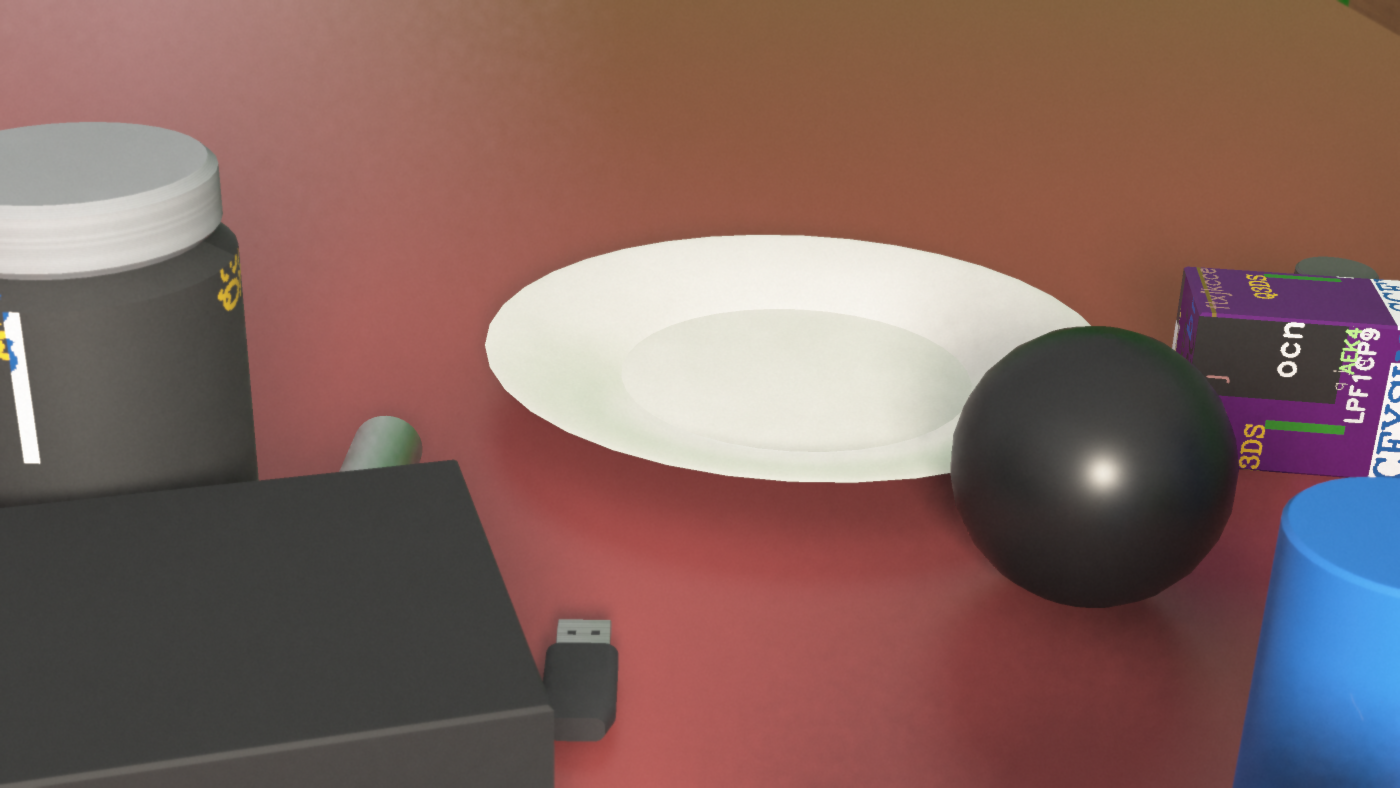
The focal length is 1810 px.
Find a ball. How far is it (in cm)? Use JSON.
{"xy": [1094, 466], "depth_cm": 39.2}
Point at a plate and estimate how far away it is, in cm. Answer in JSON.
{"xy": [766, 353], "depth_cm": 55.4}
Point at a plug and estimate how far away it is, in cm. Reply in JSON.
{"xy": [582, 680], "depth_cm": 38.3}
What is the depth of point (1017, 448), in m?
0.401
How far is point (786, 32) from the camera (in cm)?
95.7
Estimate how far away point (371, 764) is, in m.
0.286
